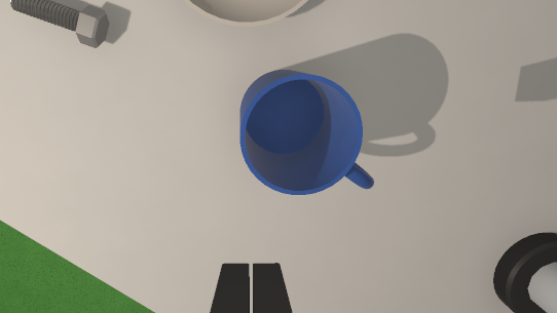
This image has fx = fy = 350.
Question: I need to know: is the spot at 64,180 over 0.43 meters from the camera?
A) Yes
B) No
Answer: B

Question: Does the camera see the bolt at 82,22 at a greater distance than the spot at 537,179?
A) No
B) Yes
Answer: A

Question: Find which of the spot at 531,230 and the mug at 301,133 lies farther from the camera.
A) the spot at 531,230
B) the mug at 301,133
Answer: A

